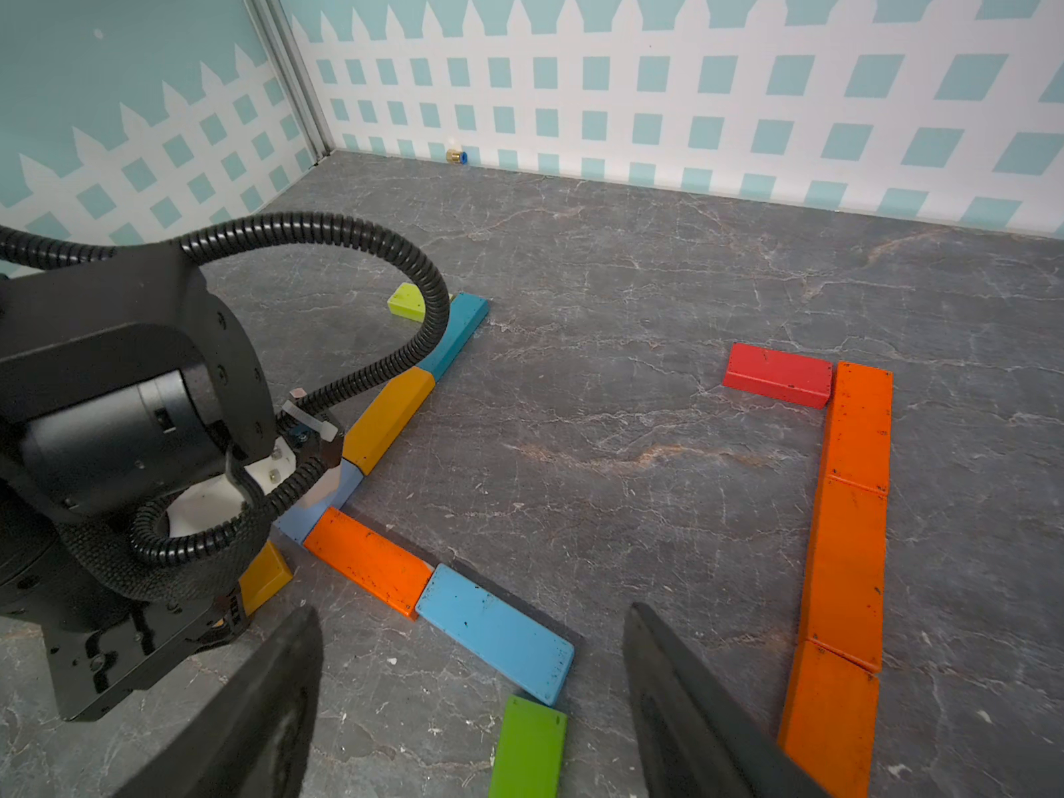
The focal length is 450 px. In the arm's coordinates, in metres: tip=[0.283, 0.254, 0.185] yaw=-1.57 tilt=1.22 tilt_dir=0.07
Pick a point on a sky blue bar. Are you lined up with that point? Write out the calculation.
Sky blue bar: pixel (459, 608)
Spot straight below the gripper: (537, 745)
Offset right in the image: about -0.039 m
Offset up in the image: about 0.059 m
Image right, in the arm's axes = (cos(yaw), sin(yaw)) = (cos(-1.57), sin(-1.57)) = (0.001, -1.000)
Image up, in the arm's axes = (-sin(yaw), cos(yaw)) = (1.000, 0.001)
Move = offset right * image right + offset up * image up = -0.039 * (0.001, -1.000) + 0.059 * (1.000, 0.001) = (0.059, 0.039) m
New position = tip + move = (0.283, 0.254) + (0.059, 0.039) = (0.342, 0.293) m
Length of the move = sqrt(0.059^2 + 0.039^2) = 0.071 m
Lined up (within 0.02 m)? 0.071 >= 0.02, so no
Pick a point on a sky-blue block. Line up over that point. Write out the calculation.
Sky-blue block: pixel (295, 530)
Spot straight below the gripper: (537, 745)
Offset right in the image: about -0.153 m
Offset up in the image: about 0.110 m
Image right, in the arm's axes = (cos(yaw), sin(yaw)) = (cos(-1.57), sin(-1.57)) = (0.001, -1.000)
Image up, in the arm's axes = (-sin(yaw), cos(yaw)) = (1.000, 0.001)
Move = offset right * image right + offset up * image up = -0.153 * (0.001, -1.000) + 0.110 * (1.000, 0.001) = (0.110, 0.153) m
New position = tip + move = (0.283, 0.254) + (0.110, 0.153) = (0.393, 0.407) m
Length of the move = sqrt(0.110^2 + 0.153^2) = 0.188 m
Lined up already (within 0.02 m)? 0.188 >= 0.02, so no
